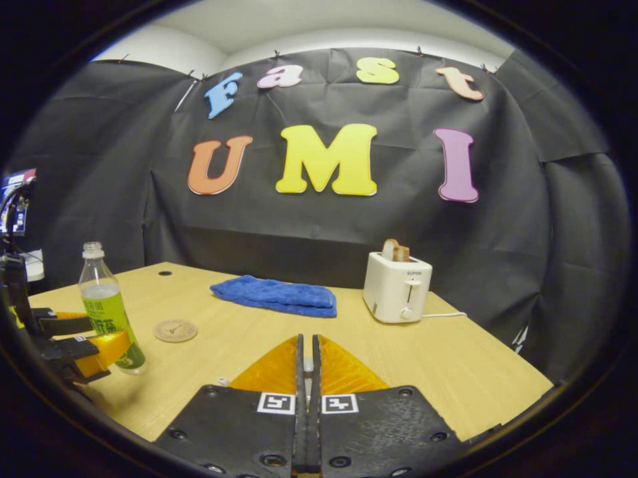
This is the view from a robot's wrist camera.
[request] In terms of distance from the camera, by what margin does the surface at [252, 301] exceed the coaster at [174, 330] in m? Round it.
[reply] 0.21 meters
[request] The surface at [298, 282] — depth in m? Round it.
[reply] 0.72 meters
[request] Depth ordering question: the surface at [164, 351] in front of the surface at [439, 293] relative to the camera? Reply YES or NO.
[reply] YES
